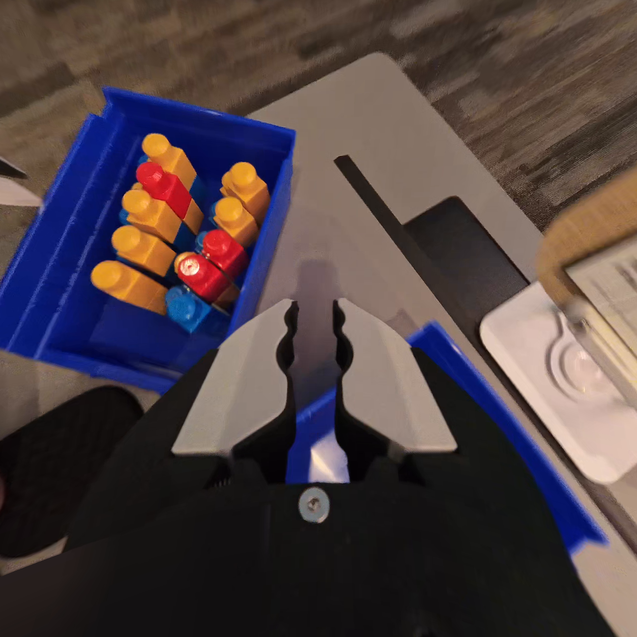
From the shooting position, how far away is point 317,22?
141.0 cm

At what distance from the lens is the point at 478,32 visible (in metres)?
1.414

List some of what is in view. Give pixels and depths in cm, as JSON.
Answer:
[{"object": "white tray", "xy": [551, 379], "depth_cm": 32.5}, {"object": "black strip", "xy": [396, 224], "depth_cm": 36.9}]

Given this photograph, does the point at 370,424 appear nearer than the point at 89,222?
Yes

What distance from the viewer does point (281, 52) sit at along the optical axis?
1362 millimetres

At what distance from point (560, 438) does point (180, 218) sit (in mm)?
515

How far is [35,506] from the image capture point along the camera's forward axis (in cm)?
27.8

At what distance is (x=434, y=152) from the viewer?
393 millimetres

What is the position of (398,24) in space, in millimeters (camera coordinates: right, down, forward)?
(424, -1560, 1416)

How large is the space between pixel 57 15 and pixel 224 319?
7.463 feet

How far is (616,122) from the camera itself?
1.304 m

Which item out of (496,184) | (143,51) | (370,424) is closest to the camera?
(370,424)

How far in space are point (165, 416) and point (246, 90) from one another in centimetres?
170.8

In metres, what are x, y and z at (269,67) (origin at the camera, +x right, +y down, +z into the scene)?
(-0.245, -1.258, 1.339)

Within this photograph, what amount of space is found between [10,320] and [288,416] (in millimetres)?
333

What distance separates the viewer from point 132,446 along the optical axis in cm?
6.4

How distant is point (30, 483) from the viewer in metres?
0.282

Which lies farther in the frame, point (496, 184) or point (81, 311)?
point (496, 184)
